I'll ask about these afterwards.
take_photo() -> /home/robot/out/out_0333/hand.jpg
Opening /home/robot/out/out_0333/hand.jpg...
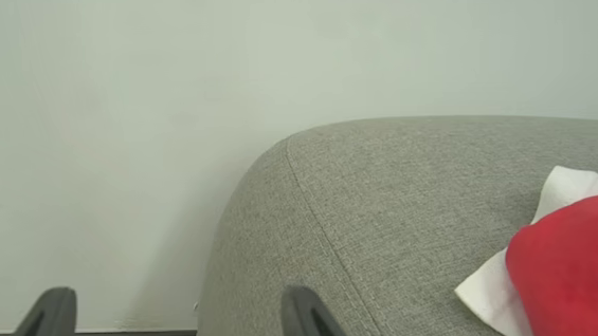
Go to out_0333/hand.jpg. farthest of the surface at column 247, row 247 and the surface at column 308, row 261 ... the surface at column 247, row 247
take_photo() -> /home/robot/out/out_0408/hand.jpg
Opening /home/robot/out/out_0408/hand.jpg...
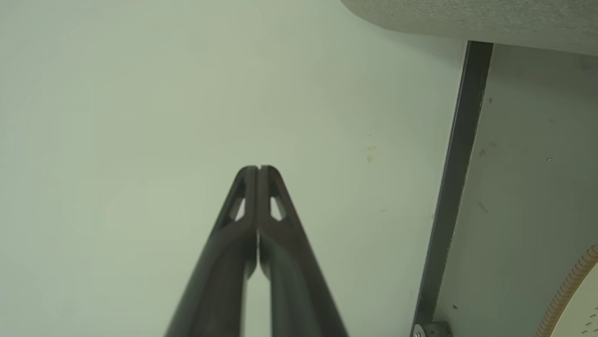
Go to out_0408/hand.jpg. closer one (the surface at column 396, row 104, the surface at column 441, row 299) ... the surface at column 396, row 104
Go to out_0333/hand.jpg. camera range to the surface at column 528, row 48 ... 485 millimeters
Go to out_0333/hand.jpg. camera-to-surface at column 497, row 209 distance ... 266 millimeters
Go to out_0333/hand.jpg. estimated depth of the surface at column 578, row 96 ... 520 millimeters
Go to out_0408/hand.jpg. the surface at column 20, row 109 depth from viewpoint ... 480 millimeters
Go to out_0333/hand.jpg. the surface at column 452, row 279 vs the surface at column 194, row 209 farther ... the surface at column 194, row 209
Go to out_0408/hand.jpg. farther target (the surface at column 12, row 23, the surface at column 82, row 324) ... the surface at column 82, row 324
